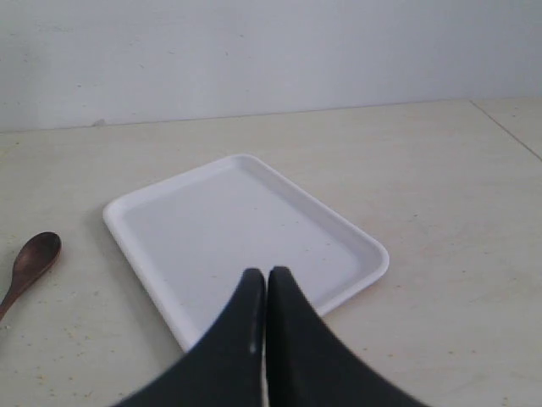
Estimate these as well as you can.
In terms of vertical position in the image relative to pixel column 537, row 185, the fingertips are further down.
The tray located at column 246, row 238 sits 29.7 centimetres from the gripper's fingertips.
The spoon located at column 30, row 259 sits 35.3 centimetres from the gripper's fingertips.
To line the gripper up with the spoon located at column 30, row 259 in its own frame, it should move 21.9 centimetres to the left and 12.9 centimetres down.
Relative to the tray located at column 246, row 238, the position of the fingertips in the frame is lower.
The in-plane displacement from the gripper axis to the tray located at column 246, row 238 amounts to 1.8 centimetres to the left and 12.3 centimetres down.
